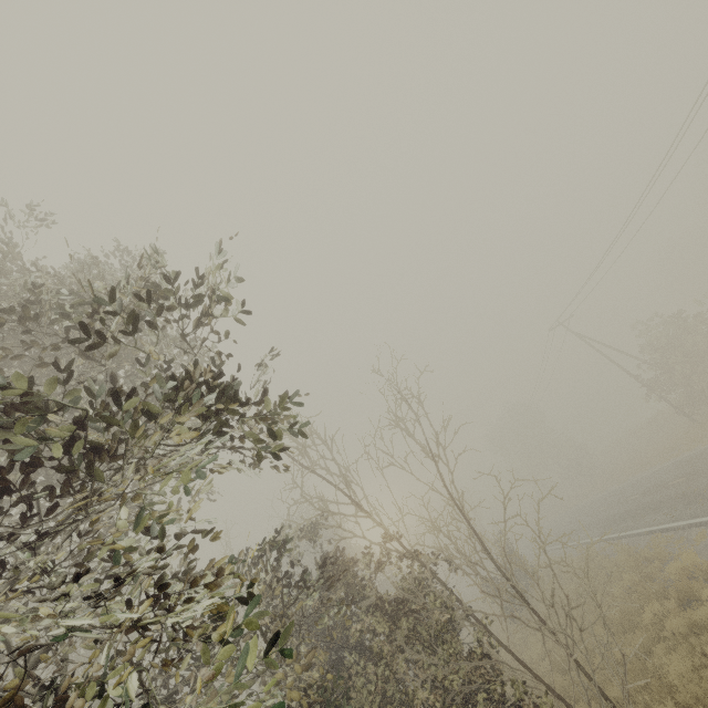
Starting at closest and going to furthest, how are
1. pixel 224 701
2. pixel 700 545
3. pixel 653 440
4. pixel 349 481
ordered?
pixel 224 701
pixel 349 481
pixel 700 545
pixel 653 440

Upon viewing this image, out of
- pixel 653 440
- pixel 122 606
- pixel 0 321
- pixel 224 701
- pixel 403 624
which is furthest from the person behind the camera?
pixel 653 440

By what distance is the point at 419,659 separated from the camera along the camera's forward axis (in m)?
8.10

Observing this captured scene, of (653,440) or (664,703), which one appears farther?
(653,440)

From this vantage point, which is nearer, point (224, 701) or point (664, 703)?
point (224, 701)

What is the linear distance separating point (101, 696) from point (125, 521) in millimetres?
971

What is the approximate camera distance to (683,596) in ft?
31.0

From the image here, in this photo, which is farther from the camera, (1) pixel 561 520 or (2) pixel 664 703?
(1) pixel 561 520

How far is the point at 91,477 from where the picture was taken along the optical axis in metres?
2.80

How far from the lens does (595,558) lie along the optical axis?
1712 cm

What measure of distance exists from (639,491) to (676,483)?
5.06 meters

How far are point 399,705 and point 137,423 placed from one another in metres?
8.83

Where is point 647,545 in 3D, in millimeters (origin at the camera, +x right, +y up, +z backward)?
(12108, -7913, -14594)

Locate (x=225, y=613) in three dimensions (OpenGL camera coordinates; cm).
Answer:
(-95, -191, -261)

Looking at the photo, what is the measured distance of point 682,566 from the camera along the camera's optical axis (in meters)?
10.1

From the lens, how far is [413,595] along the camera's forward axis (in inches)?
341

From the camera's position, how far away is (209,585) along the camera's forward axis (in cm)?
224

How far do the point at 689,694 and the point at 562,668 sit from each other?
665cm
